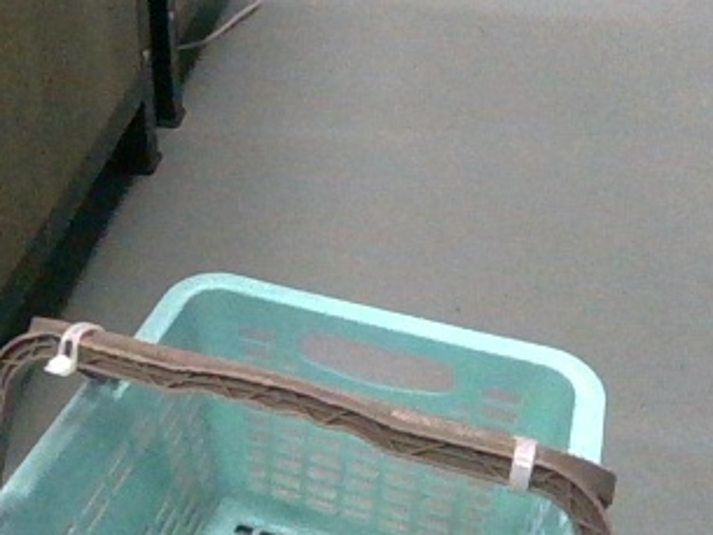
closer to camera (point 583,473 vs the basket at 393,346): point 583,473
closer to viewer point 293,379 vs point 40,146: point 293,379
measured distance point 80,517 to the basket at 393,346 (inches): 8.6
viewer distance to point 118,50 (inches): 37.1
closer to viewer point 162,82 vs point 12,66: point 12,66
point 80,517 observed depth (inches): 20.6
